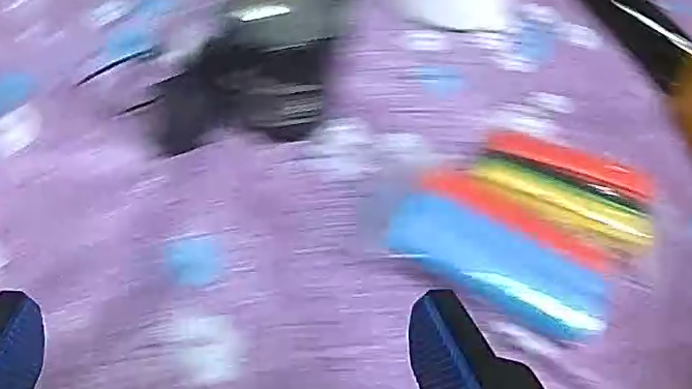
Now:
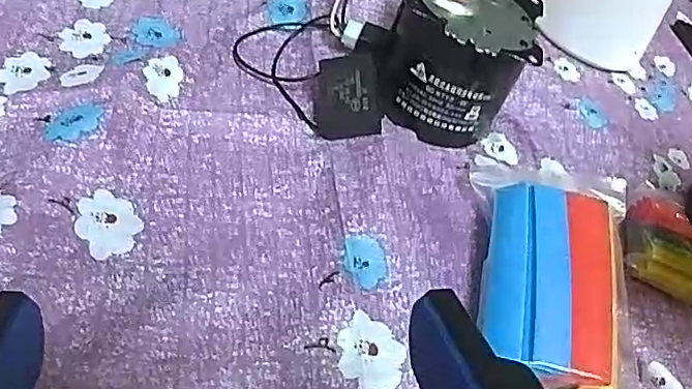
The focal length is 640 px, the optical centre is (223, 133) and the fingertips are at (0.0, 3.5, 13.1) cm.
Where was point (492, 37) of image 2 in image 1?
[301, 31]
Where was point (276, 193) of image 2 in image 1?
[118, 214]
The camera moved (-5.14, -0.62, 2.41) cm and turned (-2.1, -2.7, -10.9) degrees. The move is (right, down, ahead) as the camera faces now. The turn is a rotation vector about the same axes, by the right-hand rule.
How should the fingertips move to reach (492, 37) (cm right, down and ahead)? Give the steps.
In image 1: (301, 31)
Lens distortion: too large to triangulate
Estimated depth ~ 22.9 cm
Right of the camera ~ 10.4 cm
Down from the camera ~ -3.7 cm
Offset = (right, down, depth) - fingertips = (10.4, -3.7, 22.9) - (0.0, 3.5, 13.1) = (10.4, -7.2, 9.8) cm
Would closing now pinch that exact spot? no
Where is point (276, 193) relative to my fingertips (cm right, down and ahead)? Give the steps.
In image 1: (118, 214)
Lens distortion: small
Without the rotation = (118, 214) rotated by (2.1, 2.7, 10.9) degrees = (138, 172)
Disparity in x = 138 - 276 = -138 px
Pixels from centre = 138 - 223 = -85 px
Depth = (focal length * move right - pixels from centre * move ahead) / disparity = (640 * (-5.14) - (-85) * 2.41) / (-138) = (-3289.6 - (-204.85)) / (-138) = -3084.75 / (-138) = 22.4 cm
Right of the camera = (x - centre x) * depth / focal length = (276 - 223) * 22.4 / 640 = 1.9 cm
Down from the camera = (y - centre y) * depth / focal length = (193 - 133) * 22.4 / 640 = 2.1 cm
Offset = (right, down, depth) - fingertips = (1.9, 2.1, 22.4) - (0.0, 3.5, 13.1) = (1.9, -1.4, 9.3) cm
Would closing now pinch that exact spot? no
